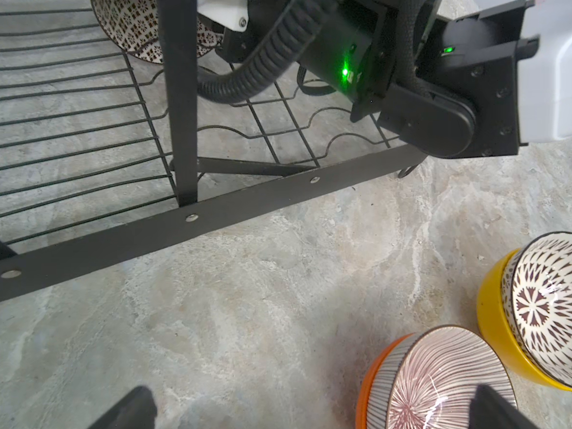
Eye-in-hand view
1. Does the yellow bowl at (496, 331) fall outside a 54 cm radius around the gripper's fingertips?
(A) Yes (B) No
(B)
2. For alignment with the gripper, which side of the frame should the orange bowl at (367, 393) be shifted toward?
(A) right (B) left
(B)
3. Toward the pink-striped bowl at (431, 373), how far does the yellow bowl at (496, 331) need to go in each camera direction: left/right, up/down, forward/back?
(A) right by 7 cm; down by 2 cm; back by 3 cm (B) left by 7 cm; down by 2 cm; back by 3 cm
(B)
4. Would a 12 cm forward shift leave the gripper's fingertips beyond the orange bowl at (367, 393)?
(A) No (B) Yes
(B)
